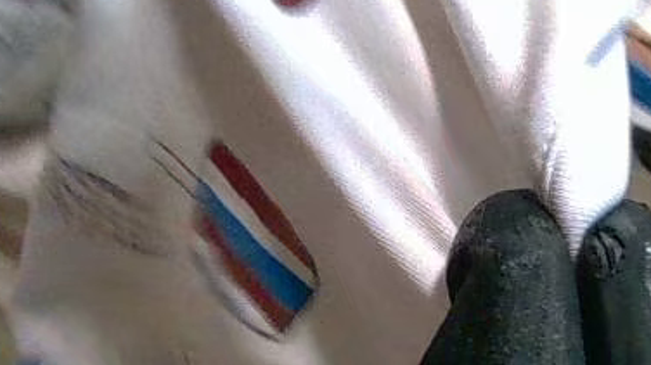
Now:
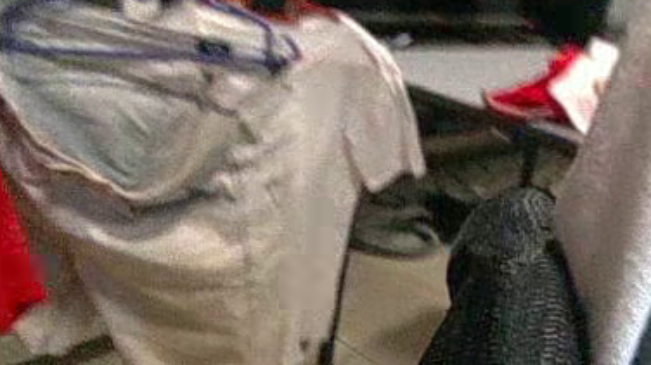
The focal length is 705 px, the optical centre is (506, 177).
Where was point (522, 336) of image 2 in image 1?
on the gripper
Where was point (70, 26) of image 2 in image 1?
out of view
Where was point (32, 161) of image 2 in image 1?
out of view
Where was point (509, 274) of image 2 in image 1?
on the gripper
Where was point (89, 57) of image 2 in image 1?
out of view
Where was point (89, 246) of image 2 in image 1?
out of view
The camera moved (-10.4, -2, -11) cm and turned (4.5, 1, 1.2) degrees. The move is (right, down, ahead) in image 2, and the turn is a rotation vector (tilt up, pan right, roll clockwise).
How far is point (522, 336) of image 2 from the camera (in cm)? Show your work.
Same point in image 1: it moves with the camera, so can't triangulate
Depth ≈ 6.1 cm
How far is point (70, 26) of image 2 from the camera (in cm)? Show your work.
Same point in image 1: out of view, so can't triangulate
Depth ≈ 76.5 cm
